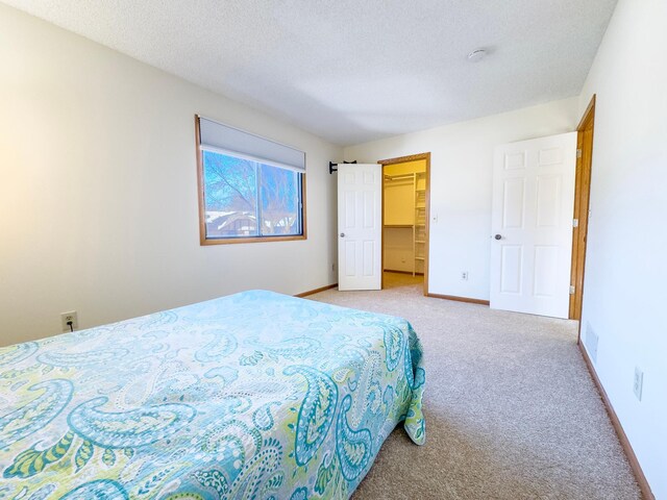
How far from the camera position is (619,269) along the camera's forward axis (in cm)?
141

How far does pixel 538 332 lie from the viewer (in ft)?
8.30

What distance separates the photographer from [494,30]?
1.88 m

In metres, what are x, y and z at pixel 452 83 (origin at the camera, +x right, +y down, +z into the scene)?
(1.15, -1.60, 2.57)

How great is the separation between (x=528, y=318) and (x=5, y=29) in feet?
15.8

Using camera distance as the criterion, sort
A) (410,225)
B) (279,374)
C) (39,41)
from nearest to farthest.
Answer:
(279,374), (39,41), (410,225)

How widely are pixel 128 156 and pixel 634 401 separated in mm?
3416

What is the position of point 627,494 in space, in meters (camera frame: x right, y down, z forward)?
(1.13, 0.94, 1.02)

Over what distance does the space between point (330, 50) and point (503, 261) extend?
2889 millimetres

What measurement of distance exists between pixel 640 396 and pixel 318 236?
3.49m

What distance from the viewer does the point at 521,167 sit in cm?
306

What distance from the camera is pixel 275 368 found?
88 centimetres

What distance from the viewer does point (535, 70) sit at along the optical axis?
236cm

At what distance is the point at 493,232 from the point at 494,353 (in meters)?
1.65

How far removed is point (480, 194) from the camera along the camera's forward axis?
3461 mm

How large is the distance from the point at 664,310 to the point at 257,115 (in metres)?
3.49

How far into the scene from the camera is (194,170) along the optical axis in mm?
2562

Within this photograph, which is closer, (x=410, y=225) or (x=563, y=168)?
(x=563, y=168)

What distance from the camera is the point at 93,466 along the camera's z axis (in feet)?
1.67

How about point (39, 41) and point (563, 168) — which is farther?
point (563, 168)

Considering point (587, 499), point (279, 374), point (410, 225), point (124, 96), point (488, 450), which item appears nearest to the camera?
point (279, 374)

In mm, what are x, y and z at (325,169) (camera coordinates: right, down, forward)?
(-124, -1284, 4250)

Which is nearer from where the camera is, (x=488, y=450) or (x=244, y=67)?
(x=488, y=450)
